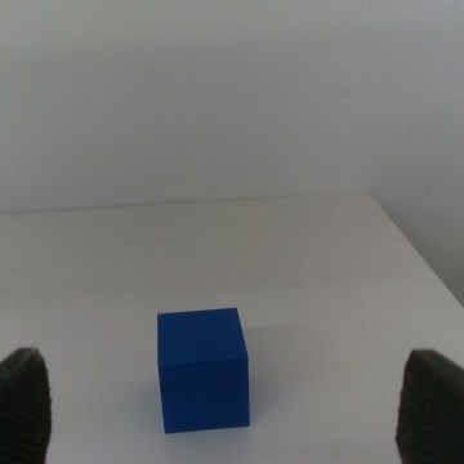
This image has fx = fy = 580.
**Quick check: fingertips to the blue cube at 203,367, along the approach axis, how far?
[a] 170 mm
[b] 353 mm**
[a] 170 mm

